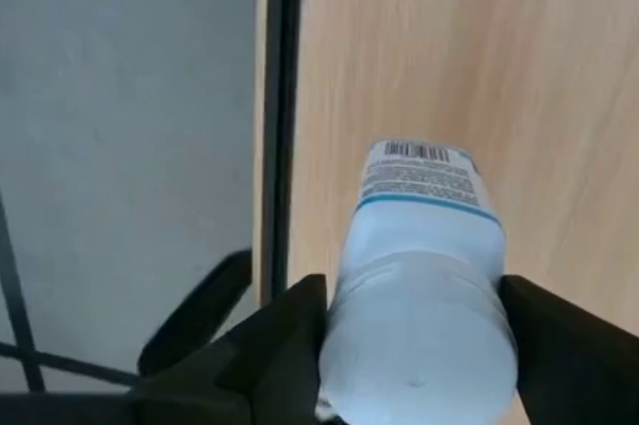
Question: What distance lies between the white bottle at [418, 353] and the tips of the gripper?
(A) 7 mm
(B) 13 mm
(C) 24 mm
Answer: (C)

